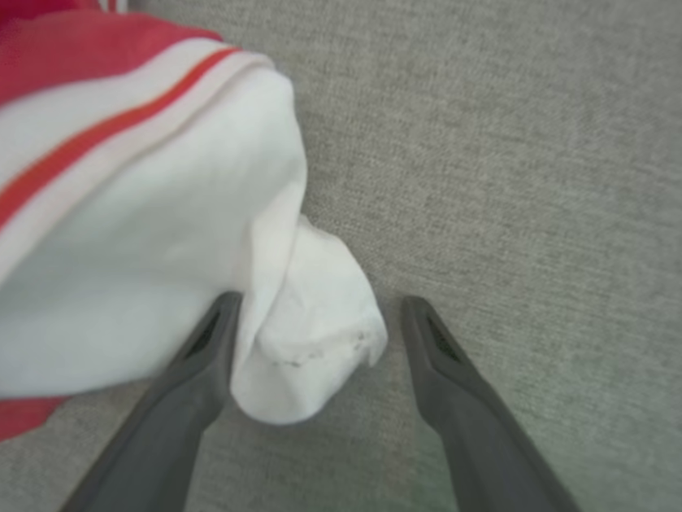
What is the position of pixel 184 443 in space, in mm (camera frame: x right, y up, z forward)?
(-28, -33, 68)

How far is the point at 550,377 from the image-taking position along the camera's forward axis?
94 mm

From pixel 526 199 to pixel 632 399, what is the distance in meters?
0.05

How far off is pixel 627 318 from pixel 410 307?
0.05 metres

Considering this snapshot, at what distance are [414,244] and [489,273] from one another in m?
0.02

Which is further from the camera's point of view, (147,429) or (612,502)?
(612,502)

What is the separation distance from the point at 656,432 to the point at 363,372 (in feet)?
0.22

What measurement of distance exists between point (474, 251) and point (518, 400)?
36 mm

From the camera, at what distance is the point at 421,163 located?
10.0cm

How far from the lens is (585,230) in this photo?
9.7 centimetres

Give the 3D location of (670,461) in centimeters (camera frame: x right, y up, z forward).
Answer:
(7.4, -4.6, 9.2)

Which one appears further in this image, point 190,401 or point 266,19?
point 266,19

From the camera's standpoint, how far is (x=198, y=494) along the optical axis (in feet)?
0.32

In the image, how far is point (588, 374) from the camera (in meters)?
0.09

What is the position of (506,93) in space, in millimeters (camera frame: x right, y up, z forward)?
(40, 40, 101)

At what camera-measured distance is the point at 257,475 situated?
0.10 meters

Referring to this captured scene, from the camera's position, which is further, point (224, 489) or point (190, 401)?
point (224, 489)

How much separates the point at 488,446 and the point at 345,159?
0.07m

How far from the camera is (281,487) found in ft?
0.31

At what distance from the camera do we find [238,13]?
4.16 inches

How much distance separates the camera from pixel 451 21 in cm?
10.4
